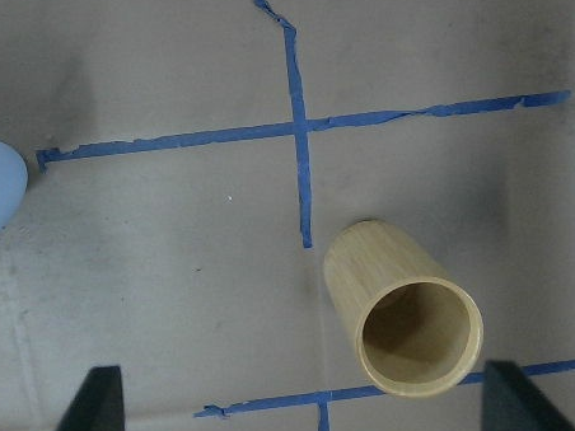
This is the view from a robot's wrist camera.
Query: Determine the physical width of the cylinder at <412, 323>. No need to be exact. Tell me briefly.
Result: Maybe 0.08 m.
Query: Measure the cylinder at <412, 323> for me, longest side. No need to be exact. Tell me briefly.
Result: I'd put the cylinder at <412, 323> at 0.14 m.
